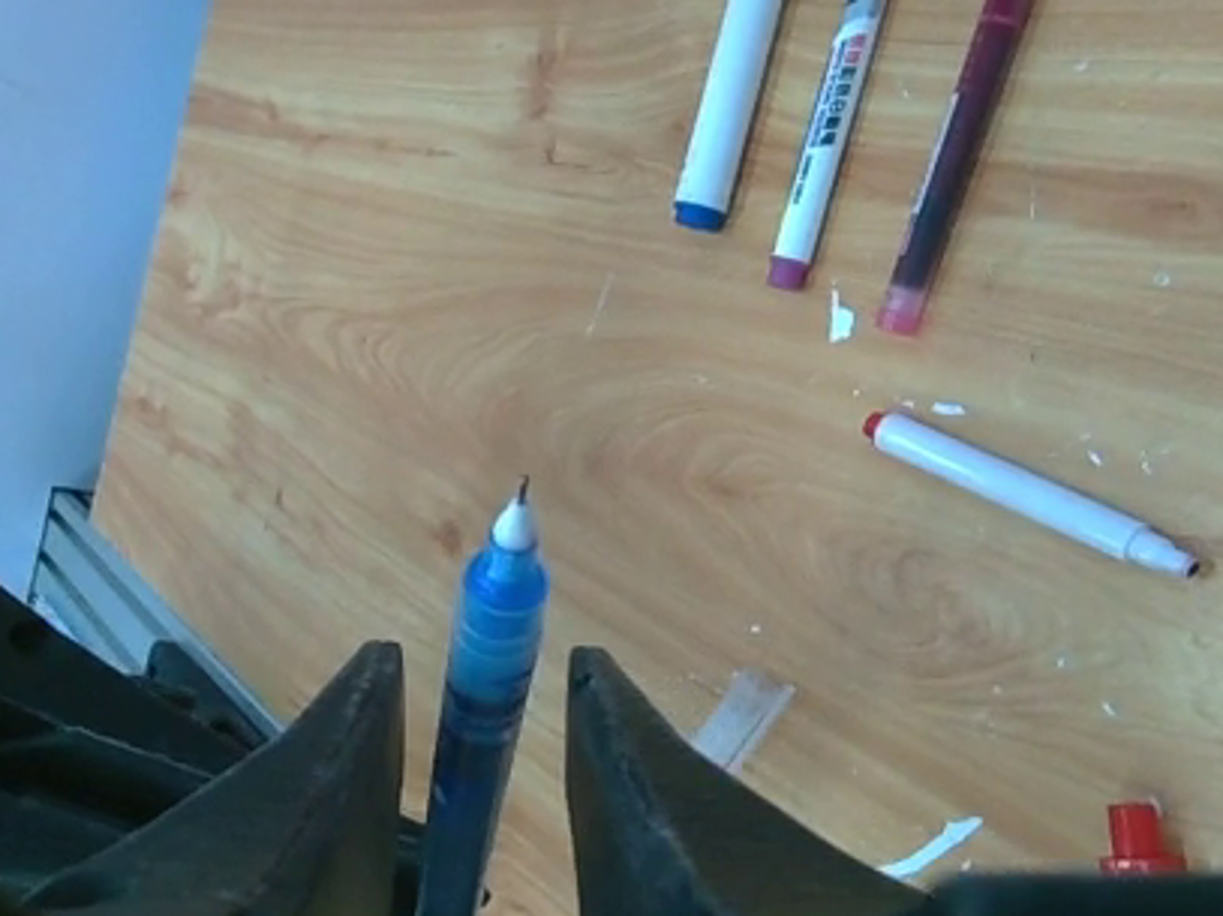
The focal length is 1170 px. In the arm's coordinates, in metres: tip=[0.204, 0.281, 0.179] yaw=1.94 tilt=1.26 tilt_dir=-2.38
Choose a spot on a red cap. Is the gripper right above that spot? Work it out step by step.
Red cap: at (1134, 824)
Going straight down, the gripper lands at: (1050, 707)
Offset right in the image ≈ 0.018 m
Offset up in the image ≈ -0.024 m
Image right, in the arm's axes = (cos(yaw), sin(yaw)) = (cos(1.94), sin(1.94)) = (-0.361, 0.933)
Image up, in the arm's axes = (-sin(yaw), cos(yaw)) = (-0.933, -0.361)
Move = offset right · image right + offset up · image up = 0.018 · (-0.361, 0.933) + (-0.024) · (-0.933, -0.361) = (0.016, 0.025) m
New position = tip + move = (0.204, 0.281) + (0.016, 0.025) = (0.220, 0.306) m
Distance to move = √(0.016² + 0.025²) = 0.030 m
Lined up (within 0.02 m)? 0.030 ≥ 0.02, so no
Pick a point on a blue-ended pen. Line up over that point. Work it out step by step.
Blue-ended pen: at (506, 581)
Going straight down, the gripper lands at: (1050, 707)
Offset right in the image ≈ 0.021 m (measured in the arm's xy plane; from this camera angle, the point appears left of the landing spot)
Offset up in the image ≈ 0.008 m
Image right, in the arm's axes = (cos(yaw), sin(yaw)) = (cos(1.94), sin(1.94)) = (-0.361, 0.933)
Image up, in the arm's axes = (-sin(yaw), cos(yaw)) = (-0.933, -0.361)
Move = offset right · image right + offset up · image up = 0.021 · (-0.361, 0.933) + 0.008 · (-0.933, -0.361) = (-0.015, 0.017) m
New position = tip + move = (0.204, 0.281) + (-0.015, 0.017) = (0.189, 0.298) m
Distance to move = √((-0.015)² + 0.017²) = 0.023 m
Lined up already (within 0.02 m)? 0.023 ≥ 0.02, so no
